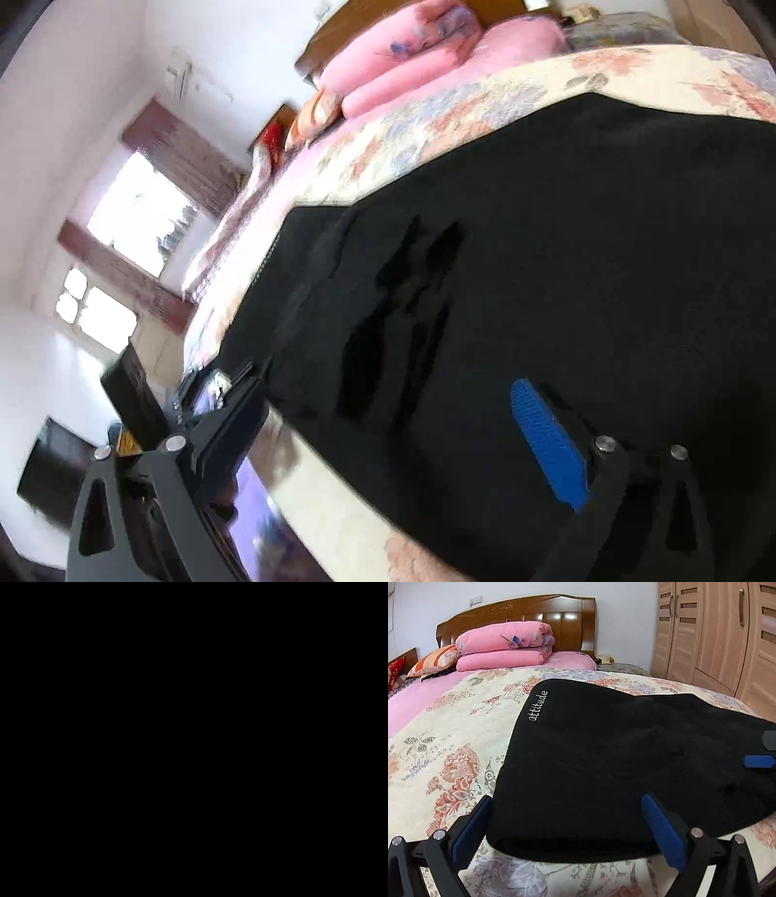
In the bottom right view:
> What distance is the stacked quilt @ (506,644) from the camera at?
about 923 mm
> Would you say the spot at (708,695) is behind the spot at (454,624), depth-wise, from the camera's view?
nope
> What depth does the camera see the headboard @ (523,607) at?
about 1236 mm
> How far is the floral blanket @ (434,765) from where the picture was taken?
about 158 mm
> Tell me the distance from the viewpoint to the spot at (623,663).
about 1643 mm
